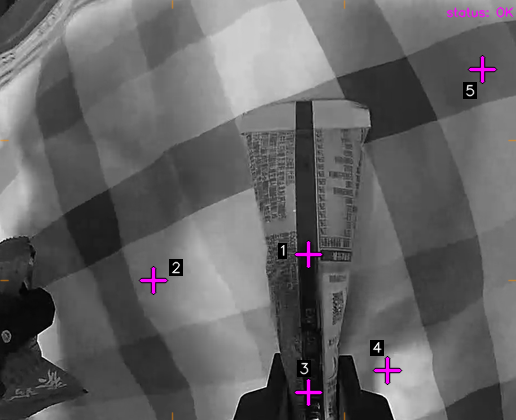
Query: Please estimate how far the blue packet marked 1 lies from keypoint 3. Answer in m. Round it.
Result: Roughly 0.04 metres in a straight line.
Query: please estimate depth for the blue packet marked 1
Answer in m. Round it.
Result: Estimated at 0.09 metres.
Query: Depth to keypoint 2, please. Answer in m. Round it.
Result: Maybe 0.14 metres.
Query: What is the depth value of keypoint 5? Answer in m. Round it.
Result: 0.10 metres, roughly.
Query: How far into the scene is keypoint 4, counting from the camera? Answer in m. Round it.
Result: The depth is 0.11 metres.
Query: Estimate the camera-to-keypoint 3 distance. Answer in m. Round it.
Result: 0.08 metres from the camera.
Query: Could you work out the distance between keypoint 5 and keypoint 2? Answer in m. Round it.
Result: Estimated: 0.16 metres.
